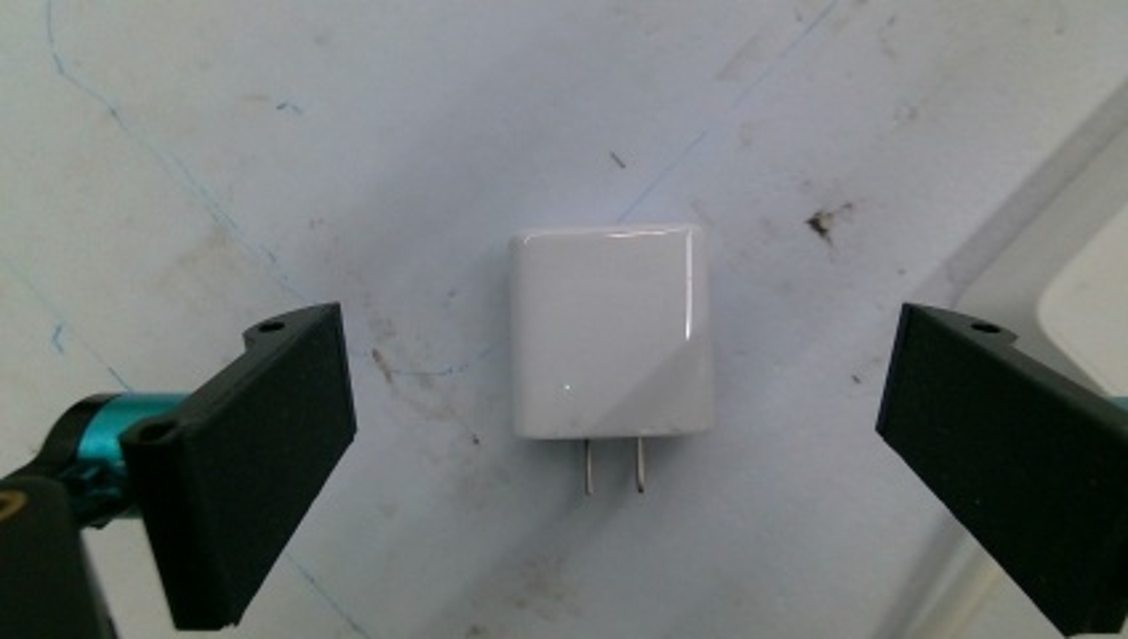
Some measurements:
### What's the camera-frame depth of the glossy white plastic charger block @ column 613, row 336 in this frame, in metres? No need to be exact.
Roughly 0.13 metres.

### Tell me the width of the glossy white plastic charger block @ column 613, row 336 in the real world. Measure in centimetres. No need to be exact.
Maybe 4 centimetres.

